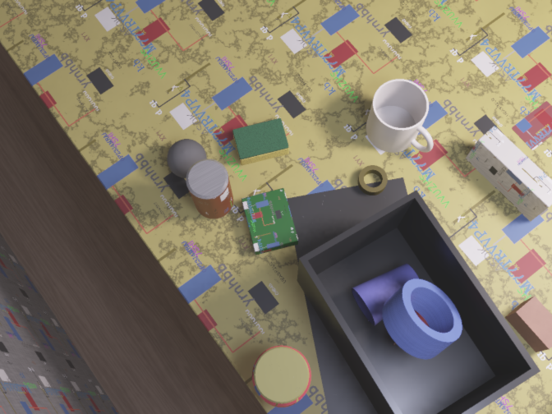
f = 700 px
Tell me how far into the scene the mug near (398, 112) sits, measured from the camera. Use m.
1.239
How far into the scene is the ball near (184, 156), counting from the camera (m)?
1.154
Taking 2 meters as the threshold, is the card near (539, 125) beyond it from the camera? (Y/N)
N
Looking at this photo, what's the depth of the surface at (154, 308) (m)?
1.814
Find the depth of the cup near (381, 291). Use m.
1.083
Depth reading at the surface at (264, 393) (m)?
0.963
